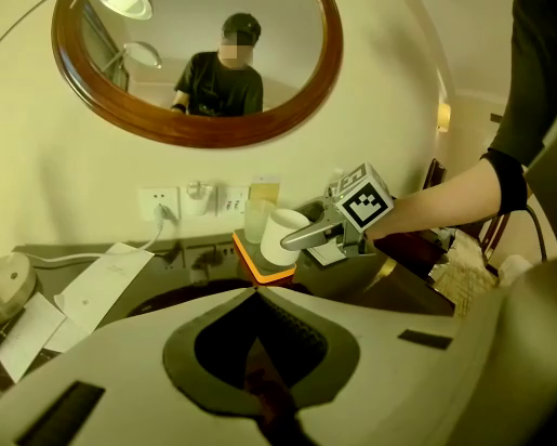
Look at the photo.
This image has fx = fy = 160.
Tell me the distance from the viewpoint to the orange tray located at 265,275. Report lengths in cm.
33.1 cm
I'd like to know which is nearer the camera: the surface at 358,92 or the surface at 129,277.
the surface at 129,277
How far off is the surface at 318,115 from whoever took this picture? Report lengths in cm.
45.7 cm
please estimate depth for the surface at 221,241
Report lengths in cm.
42.7 cm
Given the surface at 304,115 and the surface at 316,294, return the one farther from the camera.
the surface at 304,115
